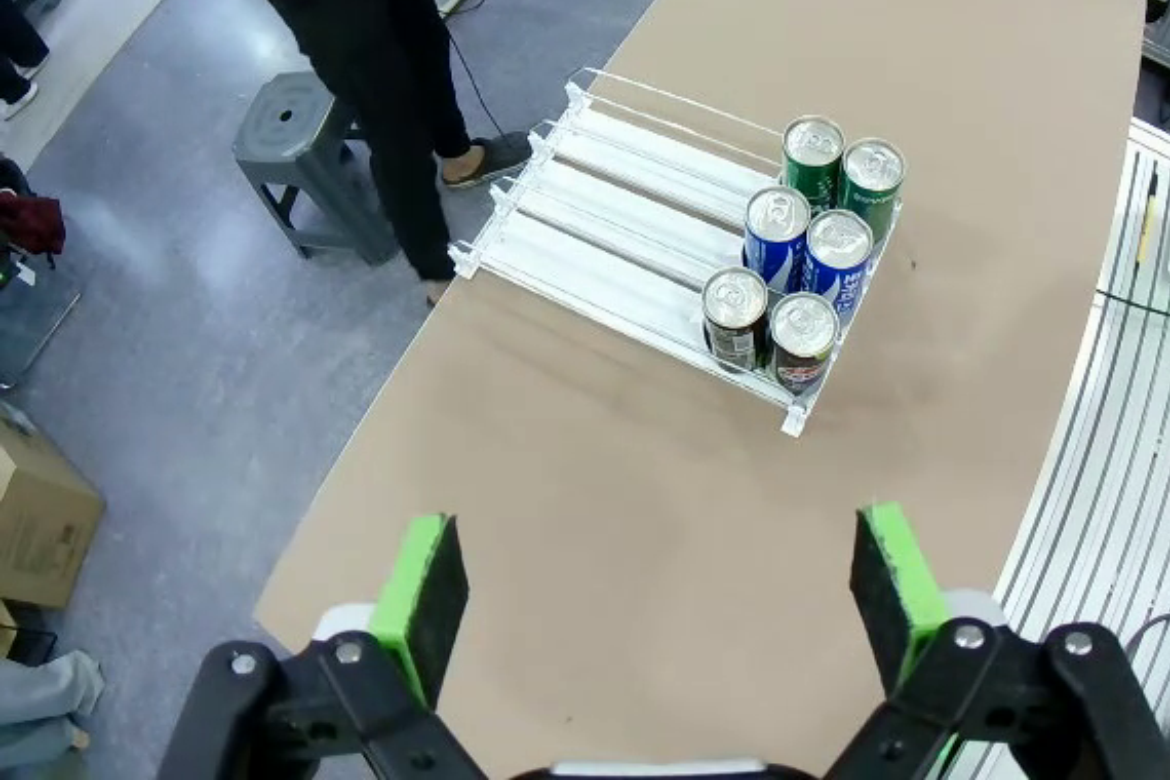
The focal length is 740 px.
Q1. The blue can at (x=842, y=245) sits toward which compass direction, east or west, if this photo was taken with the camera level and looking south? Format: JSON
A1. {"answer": "west"}

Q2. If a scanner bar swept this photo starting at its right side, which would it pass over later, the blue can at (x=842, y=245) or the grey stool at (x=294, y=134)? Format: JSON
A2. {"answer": "the grey stool"}

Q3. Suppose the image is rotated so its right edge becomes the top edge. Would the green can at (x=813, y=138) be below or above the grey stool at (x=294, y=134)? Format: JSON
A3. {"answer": "above"}

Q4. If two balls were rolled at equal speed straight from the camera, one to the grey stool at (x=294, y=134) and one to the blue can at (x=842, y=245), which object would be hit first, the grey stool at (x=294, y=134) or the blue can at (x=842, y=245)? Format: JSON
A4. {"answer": "the blue can"}

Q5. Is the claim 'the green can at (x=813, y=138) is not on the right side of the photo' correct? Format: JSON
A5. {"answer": "no"}

